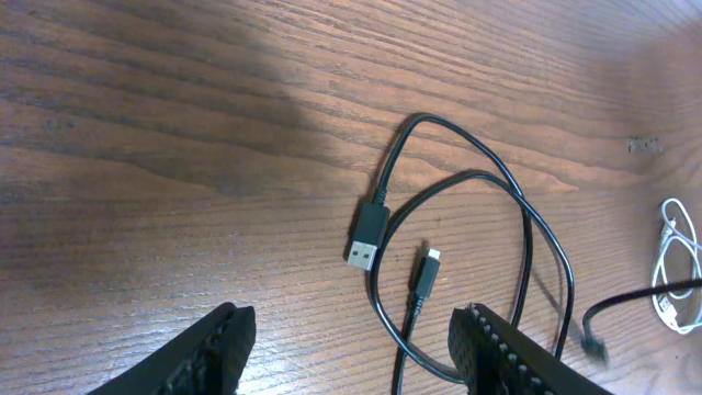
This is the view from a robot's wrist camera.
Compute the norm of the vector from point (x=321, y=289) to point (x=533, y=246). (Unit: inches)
6.8
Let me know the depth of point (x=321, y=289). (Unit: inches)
6.9
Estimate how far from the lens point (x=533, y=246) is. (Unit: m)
0.264
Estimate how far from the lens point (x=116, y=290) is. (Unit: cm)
13.4
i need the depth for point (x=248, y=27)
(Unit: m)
0.169
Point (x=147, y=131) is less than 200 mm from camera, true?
yes
